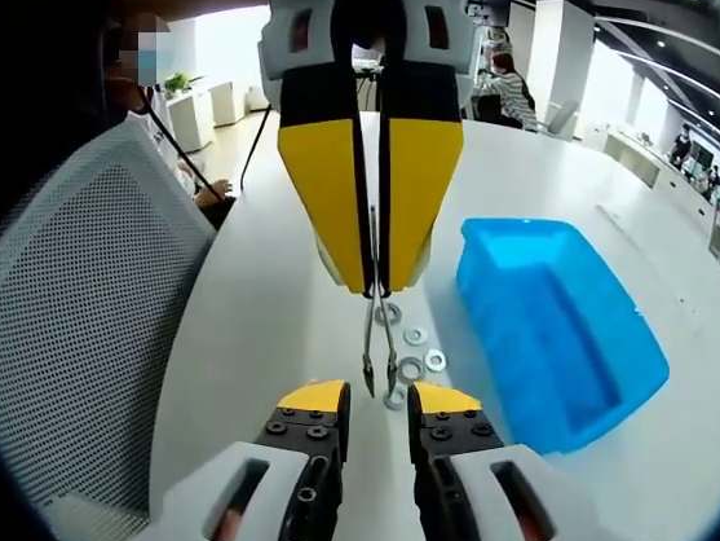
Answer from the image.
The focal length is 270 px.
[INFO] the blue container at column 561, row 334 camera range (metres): 0.167
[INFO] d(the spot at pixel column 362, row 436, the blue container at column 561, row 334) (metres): 0.165
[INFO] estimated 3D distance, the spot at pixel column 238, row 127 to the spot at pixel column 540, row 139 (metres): 3.747
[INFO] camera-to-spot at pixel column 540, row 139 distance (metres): 0.603
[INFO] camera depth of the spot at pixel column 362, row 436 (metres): 0.131
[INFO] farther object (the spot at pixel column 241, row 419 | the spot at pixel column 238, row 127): spot at pixel column 238, row 127
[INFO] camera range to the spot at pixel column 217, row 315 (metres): 0.187
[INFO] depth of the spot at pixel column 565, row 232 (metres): 0.192
